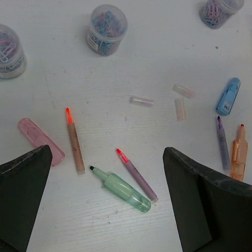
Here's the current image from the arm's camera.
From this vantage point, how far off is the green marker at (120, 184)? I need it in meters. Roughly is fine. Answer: The depth is 0.32 meters.
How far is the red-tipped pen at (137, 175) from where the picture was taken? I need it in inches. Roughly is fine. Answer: Approximately 13 inches.
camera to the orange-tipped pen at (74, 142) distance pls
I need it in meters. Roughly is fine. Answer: 0.32 meters.
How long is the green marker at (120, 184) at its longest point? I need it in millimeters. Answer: Looks like 117 millimeters.
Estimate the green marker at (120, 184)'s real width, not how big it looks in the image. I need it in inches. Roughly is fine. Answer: The green marker at (120, 184): about 1 inch.
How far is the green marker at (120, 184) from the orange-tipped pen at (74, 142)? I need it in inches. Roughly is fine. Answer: I'd say 4 inches.
